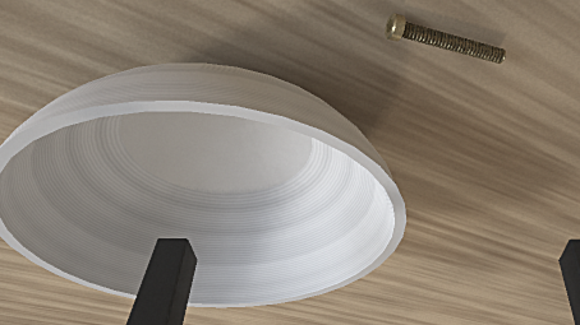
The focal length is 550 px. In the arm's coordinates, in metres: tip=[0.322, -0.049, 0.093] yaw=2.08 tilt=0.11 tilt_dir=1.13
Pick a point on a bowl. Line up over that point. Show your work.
Bowl: pixel (196, 186)
Going straight down, the gripper lands at: (370, 164)
Error right in the picture ≈ -0.055 m
Error up in the picture ≈ -0.032 m
Picture right, in the arm's axes = (cos(yaw), sin(yaw)) = (cos(2.08), sin(2.08)) = (-0.487, 0.873)
Picture up, in the arm's axes = (-sin(yaw), cos(yaw)) = (-0.873, -0.487)
Move = error right × picture right + error up × picture up = -0.055 × (-0.487, 0.873) + (-0.032) × (-0.873, -0.487) = (0.055, -0.032) m
Target = tip + move = (0.322, -0.049) + (0.055, -0.032) = (0.377, -0.081) m
Distance to move = √(0.055² + (-0.032)²) = 0.064 m
Already lined up (within 0.02 m)? 0.064 ≥ 0.02, so no
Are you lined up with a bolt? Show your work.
Bolt: pixel (441, 40)
Going straight down, the gripper lands at: (370, 164)
Error right in the picture ≈ 0.018 m
Error up in the picture ≈ 0.024 m
Picture right, in the arm's axes = (cos(yaw), sin(yaw)) = (cos(2.08), sin(2.08)) = (-0.487, 0.873)
Picture up, in the arm's axes = (-sin(yaw), cos(yaw)) = (-0.873, -0.487)
Move = error right × picture right + error up × picture up = 0.018 × (-0.487, 0.873) + 0.024 × (-0.873, -0.487) = (-0.030, 0.004) m
Target = tip + move = (0.322, -0.049) + (-0.030, 0.004) = (0.292, -0.045) m
Distance to move = √((-0.030)² + 0.004²) = 0.030 m
Lined up (within 0.02 m)? 0.030 ≥ 0.02, so no
